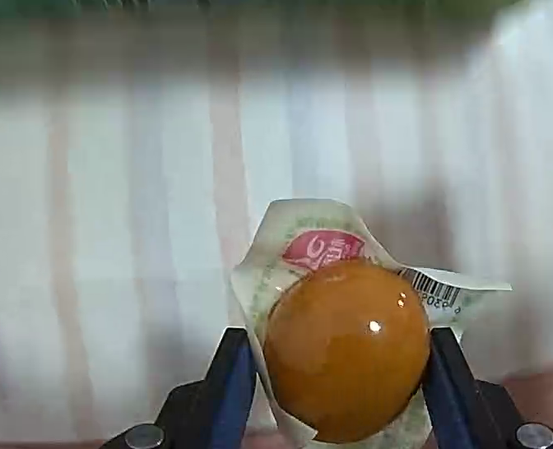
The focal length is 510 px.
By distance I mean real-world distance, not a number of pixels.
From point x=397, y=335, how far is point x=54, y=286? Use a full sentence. As the crow flies, point x=397, y=335 to point x=54, y=286 is 0.17 m.
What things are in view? Gripper fingers, shiny brown round item, printed wrapper, striped cloth, something green
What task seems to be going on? A gripper is grasping or moving a shiny brown, egg-like item in a wrapper.
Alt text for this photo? Gripper around a glossy brown item in an opened wrapper
